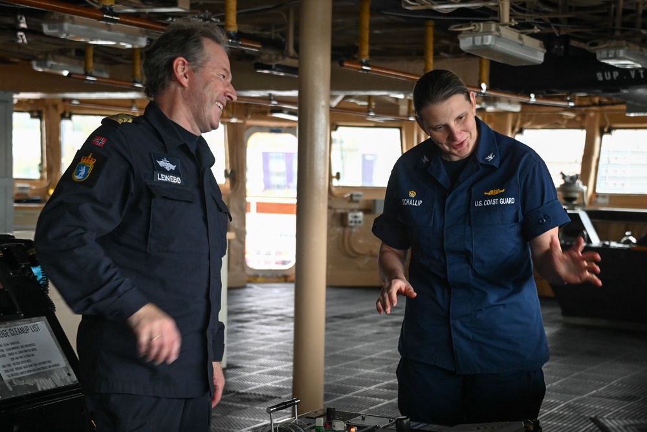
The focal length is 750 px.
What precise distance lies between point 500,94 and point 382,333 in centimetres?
254

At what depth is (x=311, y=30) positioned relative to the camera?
13.2 ft

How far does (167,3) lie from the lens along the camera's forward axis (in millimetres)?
4746

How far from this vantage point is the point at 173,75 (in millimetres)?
1825

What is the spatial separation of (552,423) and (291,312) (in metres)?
4.39

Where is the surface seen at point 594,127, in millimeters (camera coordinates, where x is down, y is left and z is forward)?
(-1143, -3517, 9773)

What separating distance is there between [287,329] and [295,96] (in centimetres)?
296

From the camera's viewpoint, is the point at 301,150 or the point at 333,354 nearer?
the point at 301,150

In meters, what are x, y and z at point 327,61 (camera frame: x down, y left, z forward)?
(-0.83, -0.02, 4.07)

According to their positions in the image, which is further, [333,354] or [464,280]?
[333,354]

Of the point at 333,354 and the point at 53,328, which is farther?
the point at 333,354

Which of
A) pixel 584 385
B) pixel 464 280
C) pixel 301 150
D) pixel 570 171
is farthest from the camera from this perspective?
pixel 570 171

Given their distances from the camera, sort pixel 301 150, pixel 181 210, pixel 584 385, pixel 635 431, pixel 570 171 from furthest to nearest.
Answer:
pixel 570 171 → pixel 584 385 → pixel 301 150 → pixel 181 210 → pixel 635 431

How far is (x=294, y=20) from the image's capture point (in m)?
6.39

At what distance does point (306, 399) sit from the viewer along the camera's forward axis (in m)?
4.14

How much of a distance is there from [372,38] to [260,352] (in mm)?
3189

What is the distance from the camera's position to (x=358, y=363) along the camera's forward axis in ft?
19.8

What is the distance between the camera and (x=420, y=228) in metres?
2.24

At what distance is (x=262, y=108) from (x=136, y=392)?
9.06m

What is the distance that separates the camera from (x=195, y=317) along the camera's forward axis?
5.88 feet

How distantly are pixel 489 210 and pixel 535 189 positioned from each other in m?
0.14

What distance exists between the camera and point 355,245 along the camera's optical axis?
10625mm

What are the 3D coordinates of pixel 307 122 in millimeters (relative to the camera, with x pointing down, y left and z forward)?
(-505, 85, 4047)
